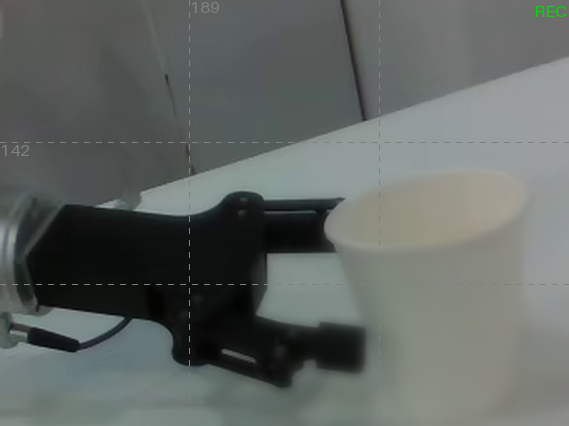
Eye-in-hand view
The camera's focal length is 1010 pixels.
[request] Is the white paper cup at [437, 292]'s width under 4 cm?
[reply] no
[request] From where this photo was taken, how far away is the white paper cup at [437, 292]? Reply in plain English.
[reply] The estimated depth of the white paper cup at [437, 292] from the camera is 36 cm.
